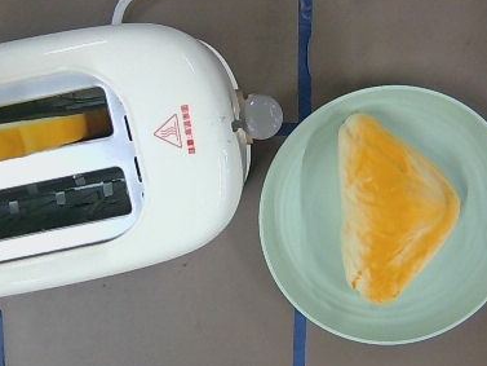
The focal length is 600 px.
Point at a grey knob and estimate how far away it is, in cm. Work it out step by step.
Pixel: (260, 113)
Edges: (261, 95), (261, 140)
Apparent size = 140 - 95 = 45 px
Real size ≈ 2.5 cm
Distance = focal length * real size / apparent size = 600 * 2.5 / 45 = 33.3 cm
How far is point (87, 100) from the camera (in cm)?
31.7
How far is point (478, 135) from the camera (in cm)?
44.4
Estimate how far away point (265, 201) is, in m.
0.447
